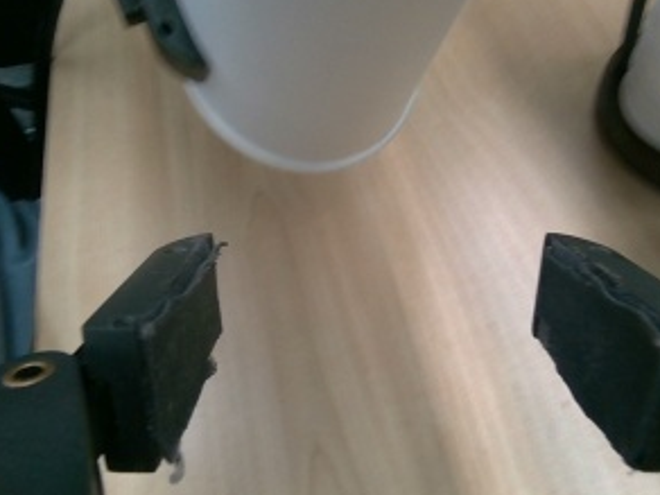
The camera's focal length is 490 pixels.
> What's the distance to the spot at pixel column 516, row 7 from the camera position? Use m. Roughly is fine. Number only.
0.27
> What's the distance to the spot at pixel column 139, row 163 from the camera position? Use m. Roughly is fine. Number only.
0.28
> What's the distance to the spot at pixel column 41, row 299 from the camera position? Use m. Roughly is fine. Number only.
0.25
